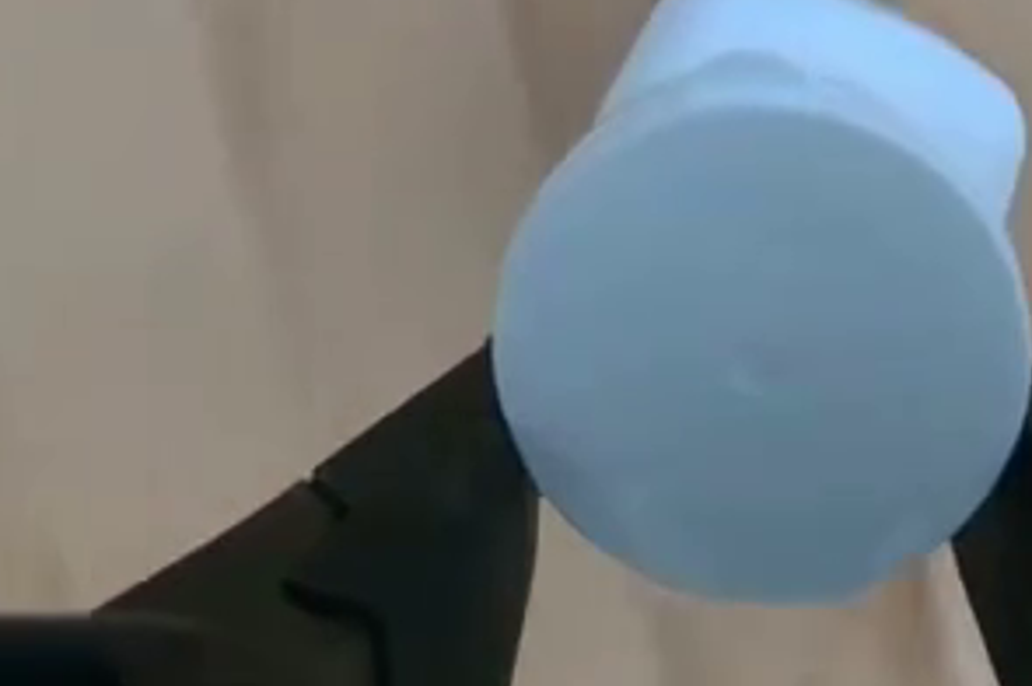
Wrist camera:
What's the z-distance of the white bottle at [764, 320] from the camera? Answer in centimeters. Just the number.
7.9

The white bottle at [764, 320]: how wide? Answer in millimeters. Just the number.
37

